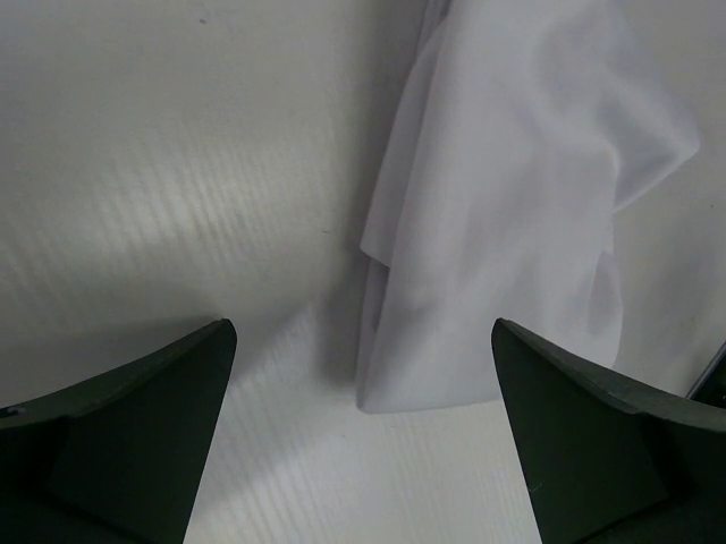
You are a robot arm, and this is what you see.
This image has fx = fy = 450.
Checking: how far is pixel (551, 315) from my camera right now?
201 mm

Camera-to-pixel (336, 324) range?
174 mm

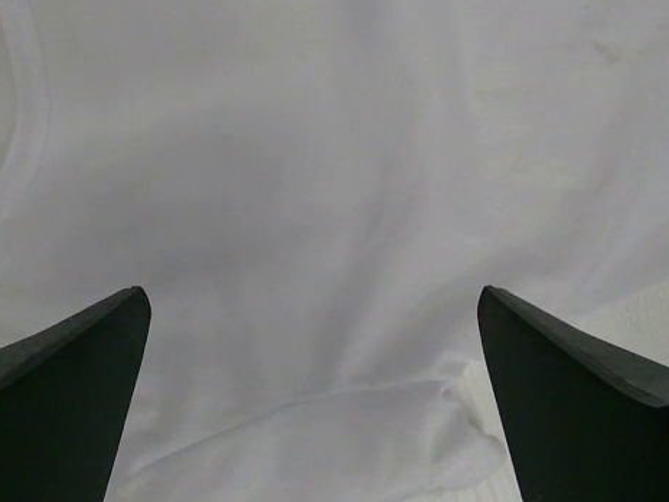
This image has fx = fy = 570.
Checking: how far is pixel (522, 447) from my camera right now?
122 mm

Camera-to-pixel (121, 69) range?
253 mm

